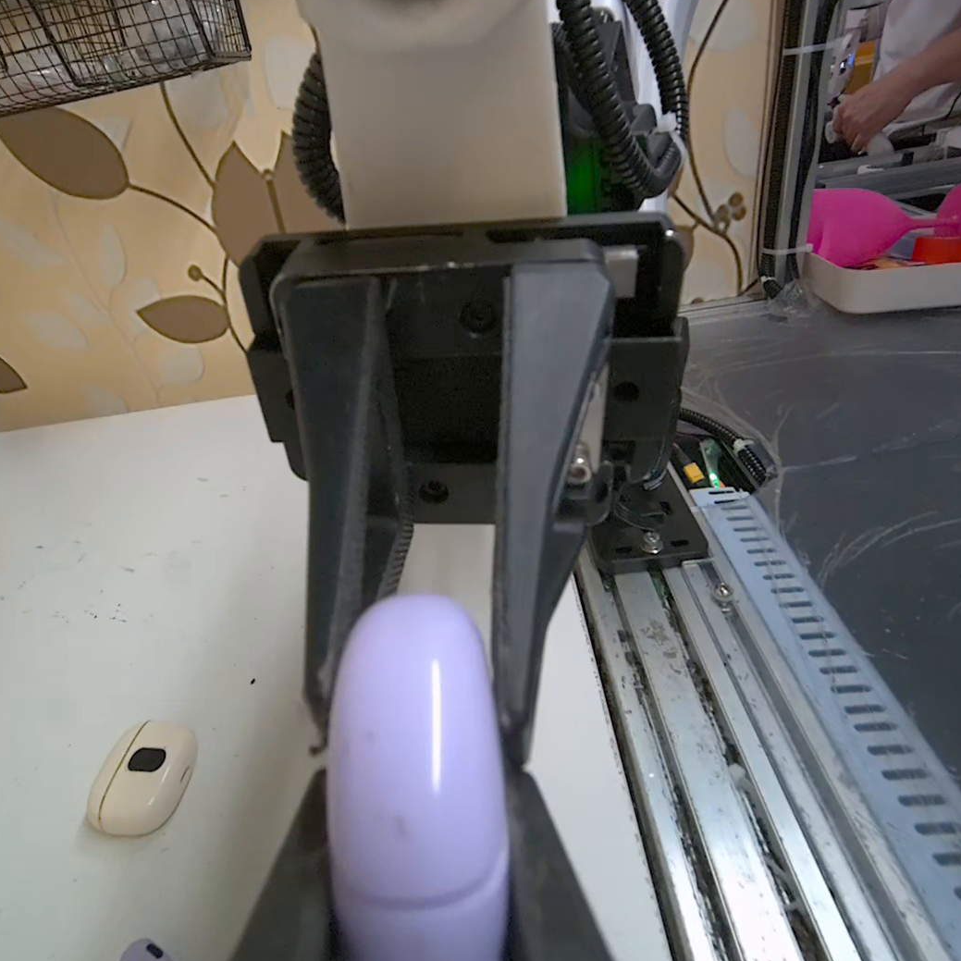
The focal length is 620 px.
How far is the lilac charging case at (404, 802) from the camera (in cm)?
7.8
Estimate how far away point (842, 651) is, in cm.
31.4
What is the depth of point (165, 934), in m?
0.26
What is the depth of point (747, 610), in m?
0.34
